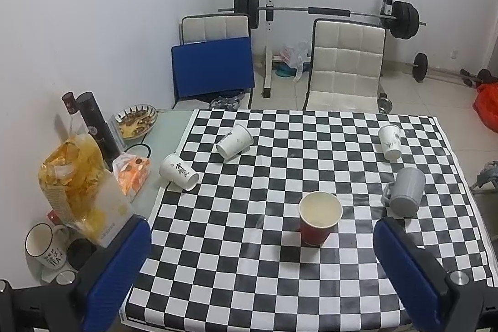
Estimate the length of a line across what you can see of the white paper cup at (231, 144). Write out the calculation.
Physical size ≈ 10.0 cm
Edge pixels: (220, 154), (248, 131)
Size in pixels = √((248 - 220)² + (154 - 131)²) = 36 px
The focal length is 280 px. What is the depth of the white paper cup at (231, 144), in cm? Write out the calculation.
Distance from the camera = focal length × physical size / size in pixels = 280 × 10.0 / 36 = 77.8 cm
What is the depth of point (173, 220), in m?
0.637
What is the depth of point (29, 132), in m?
0.513
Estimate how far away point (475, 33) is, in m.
2.170
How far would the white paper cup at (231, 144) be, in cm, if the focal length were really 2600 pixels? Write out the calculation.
Distance from the camera = focal length × physical size / size in pixels = 2600 × 10.0 / 36 = 722.2 cm
